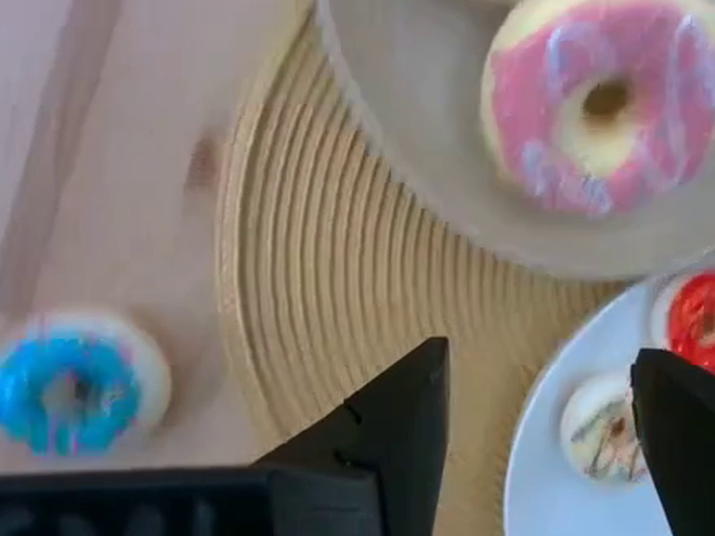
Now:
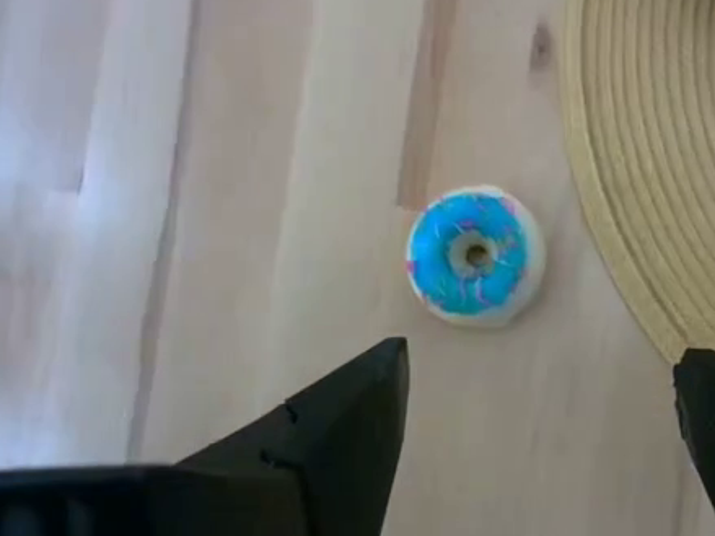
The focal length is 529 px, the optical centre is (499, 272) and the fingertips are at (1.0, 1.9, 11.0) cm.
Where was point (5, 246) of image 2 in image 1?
out of view
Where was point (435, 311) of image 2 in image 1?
[20, 444]
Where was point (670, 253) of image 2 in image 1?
[305, 395]
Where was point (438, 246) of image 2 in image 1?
[26, 390]
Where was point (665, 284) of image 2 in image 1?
[292, 420]
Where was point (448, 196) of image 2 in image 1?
[51, 326]
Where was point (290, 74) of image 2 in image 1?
out of view
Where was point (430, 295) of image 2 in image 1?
[11, 438]
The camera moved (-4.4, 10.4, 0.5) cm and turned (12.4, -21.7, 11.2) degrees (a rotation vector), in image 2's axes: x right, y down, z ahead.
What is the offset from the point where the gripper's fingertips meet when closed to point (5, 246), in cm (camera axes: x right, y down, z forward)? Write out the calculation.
In image 1: out of view, so can't triangulate
Depth ≈ 21.1 cm
Right of the camera ≈ -20.0 cm
Down from the camera ≈ -1.1 cm
Offset = (right, down, depth) − fingertips = (-20.0, -1.1, 21.1) − (1.0, 1.9, 11.0) = (-21.0, -3.0, 10.1) cm
Between the fingers? no
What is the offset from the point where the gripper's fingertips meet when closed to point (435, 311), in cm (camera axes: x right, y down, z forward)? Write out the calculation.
In image 1: (20, 444)
Lens distortion: small
With the camera's turn undone = (20, 444) rotated by (-12.4, 21.7, -11.2) degrees = (317, 593)
Disparity in y = 593 − 311 = 282 px
Pixels from centre = 593 − 272 = 321 px
Depth = (focal length × move down − pixels from centre × move ahead) / disparity = (529 × 10.4 − 321 × 0.5) / 282 = (5501.6 − 160.5) / 282 = 5341.1 / 282 = 18.9 cm
Right of the camera = (x − centre x) × depth / focal length = (435 − 499) × 18.9 / 529 = -2.3 cm
Down from the camera = (y − centre y) × depth / focal length = (311 − 272) × 18.9 / 529 = 1.4 cm
Offset = (right, down, depth) − fingertips = (-2.3, 1.4, 18.9) − (1.0, 1.9, 11.0) = (-3.3, -0.5, 7.9) cm
Between the fingers? no
